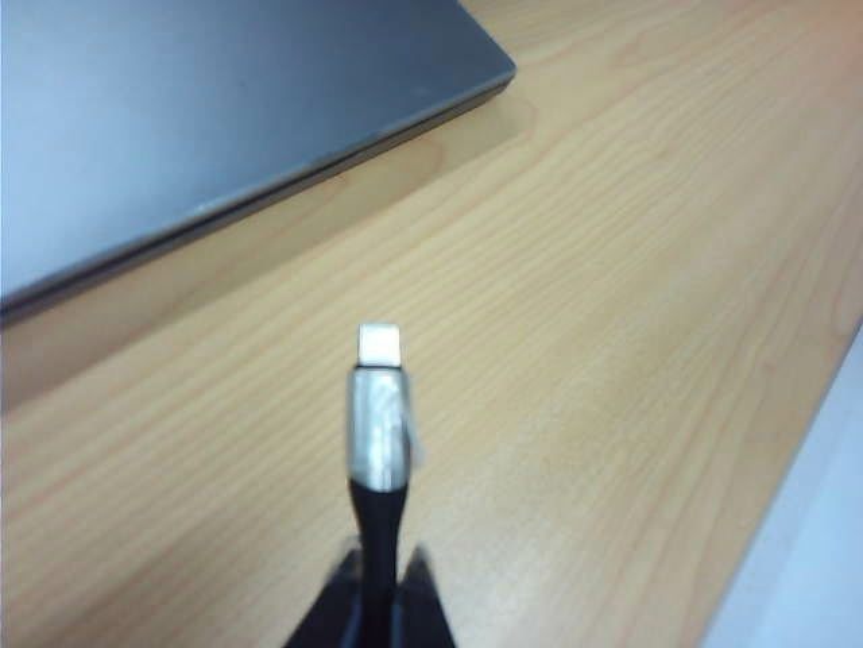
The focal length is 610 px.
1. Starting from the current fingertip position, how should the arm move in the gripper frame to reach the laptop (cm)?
7.4 to the left, 4.5 up, 12.2 forward
